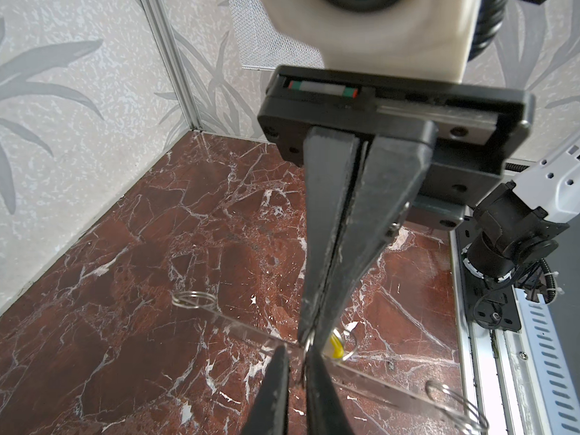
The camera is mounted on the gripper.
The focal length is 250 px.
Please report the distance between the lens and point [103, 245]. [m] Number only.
0.505
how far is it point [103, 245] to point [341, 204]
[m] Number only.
0.569
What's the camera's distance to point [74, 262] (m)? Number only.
0.484
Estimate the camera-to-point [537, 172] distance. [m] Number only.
0.291
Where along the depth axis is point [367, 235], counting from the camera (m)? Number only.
0.089
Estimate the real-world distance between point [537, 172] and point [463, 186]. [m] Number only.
0.289
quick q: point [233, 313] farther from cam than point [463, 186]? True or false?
true
